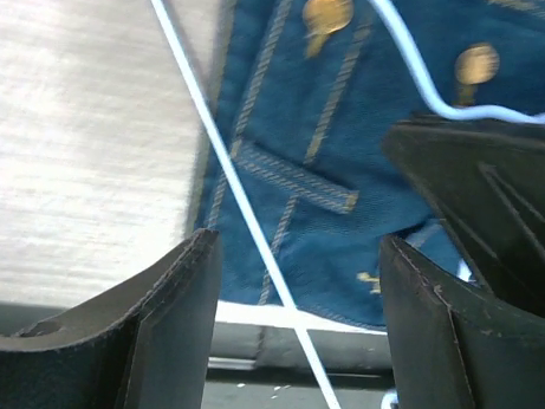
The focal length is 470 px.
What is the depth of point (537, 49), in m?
0.214
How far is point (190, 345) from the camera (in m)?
0.111
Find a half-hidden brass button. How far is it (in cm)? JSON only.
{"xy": [326, 13], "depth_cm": 19.5}
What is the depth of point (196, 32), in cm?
20.5
